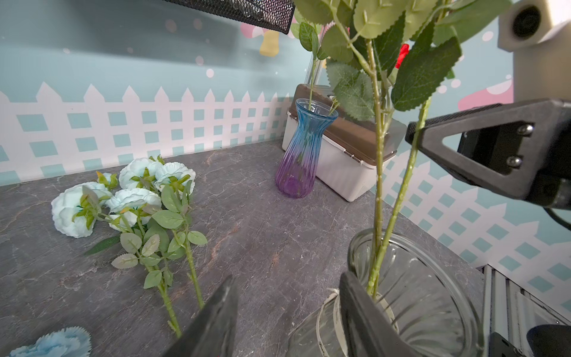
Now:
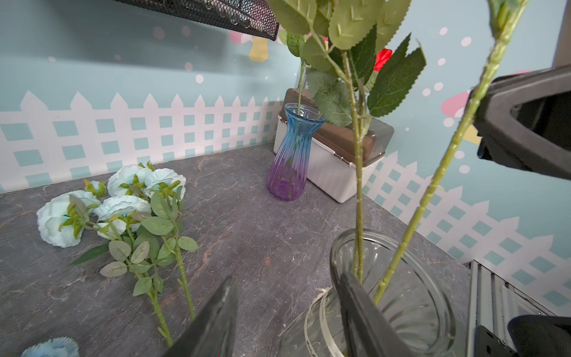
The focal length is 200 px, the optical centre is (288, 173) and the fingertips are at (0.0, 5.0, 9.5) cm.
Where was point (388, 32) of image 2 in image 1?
[417, 20]
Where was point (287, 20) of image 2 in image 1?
[307, 8]
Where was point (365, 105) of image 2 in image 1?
[388, 99]
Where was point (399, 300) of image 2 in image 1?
[417, 305]
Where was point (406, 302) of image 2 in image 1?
[425, 307]
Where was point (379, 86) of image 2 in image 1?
[406, 78]
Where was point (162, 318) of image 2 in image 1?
[172, 311]
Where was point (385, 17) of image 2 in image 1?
[413, 4]
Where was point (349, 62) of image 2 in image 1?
[374, 52]
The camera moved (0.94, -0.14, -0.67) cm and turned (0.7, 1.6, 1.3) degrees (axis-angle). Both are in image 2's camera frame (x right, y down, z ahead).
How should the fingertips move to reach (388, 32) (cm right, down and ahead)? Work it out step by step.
In image 1: (417, 20)
Lens distortion: small
With the camera's turn undone = (417, 20) rotated by (-0.7, -1.6, -1.3) degrees = (405, 24)
Parallax in x = 405 - 388 = 17 px
Pixels from centre = 405 - 288 = 117 px
Depth = (focal length * move right - pixels from centre * move ahead) / parallax = (200 * 0.94 - 117 * (-0.67)) / 17 = (188 - (-78.39)) / 17 = 266.39 / 17 = 15.7 cm
Right of the camera ≈ 8.0 cm
Down from the camera ≈ -10.4 cm
Offset = (right, down, depth) - fingertips = (8.0, -10.4, 15.7) - (0.0, 5.0, 9.5) = (8.0, -15.4, 6.2) cm
Would closing now pinch that exact spot? no
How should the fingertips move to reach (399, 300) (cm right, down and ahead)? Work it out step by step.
In image 1: (417, 305)
Lens distortion: small
With the camera's turn undone = (417, 305) rotated by (-0.7, -1.6, -1.3) degrees = (413, 303)
Parallax in x = 413 - 399 = 14 px
Pixels from centre = 413 - 288 = 125 px
Depth = (focal length * move right - pixels from centre * move ahead) / parallax = (200 * 0.94 - 125 * (-0.67)) / 14 = (188 - (-83.75)) / 14 = 271.75 / 14 = 19.4 cm
Right of the camera ≈ 10.8 cm
Down from the camera ≈ 11.6 cm
Offset = (right, down, depth) - fingertips = (10.8, 11.6, 19.4) - (0.0, 5.0, 9.5) = (10.8, 6.6, 9.9) cm
Would closing now pinch that exact spot? no
